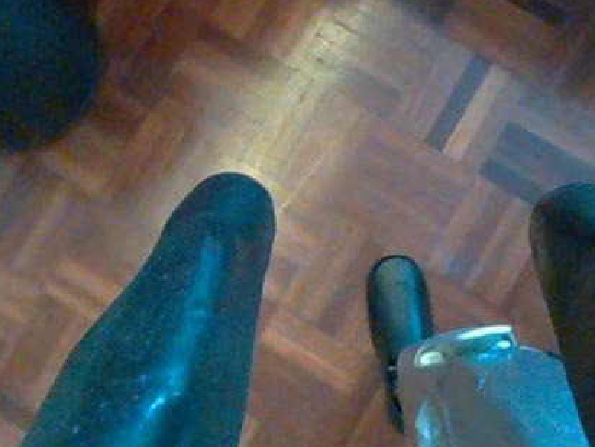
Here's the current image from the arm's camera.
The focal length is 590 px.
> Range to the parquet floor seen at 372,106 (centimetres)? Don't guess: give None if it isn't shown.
about 67.7 cm
